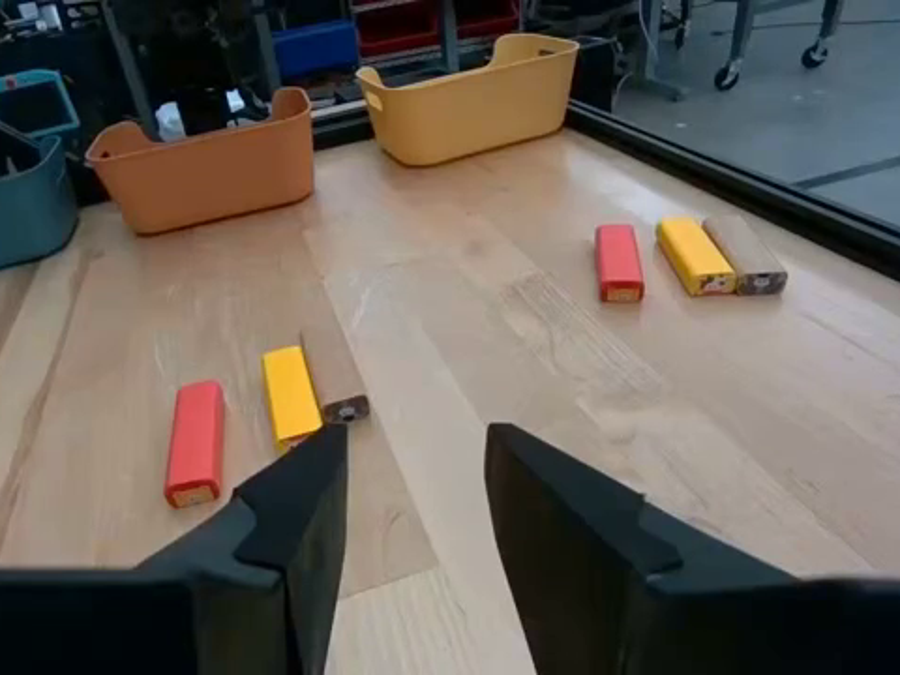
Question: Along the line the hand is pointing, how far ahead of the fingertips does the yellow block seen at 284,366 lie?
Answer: 21.4 cm.

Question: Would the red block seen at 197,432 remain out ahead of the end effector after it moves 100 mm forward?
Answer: Yep.

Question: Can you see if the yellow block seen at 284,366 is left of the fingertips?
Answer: Yep.

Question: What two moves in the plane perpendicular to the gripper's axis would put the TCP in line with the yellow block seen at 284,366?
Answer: Left: 5.6 cm / down: 7.6 cm.

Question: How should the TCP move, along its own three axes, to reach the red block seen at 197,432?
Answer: Left: 9.4 cm / down: 9.3 cm / forward: 17.1 cm.

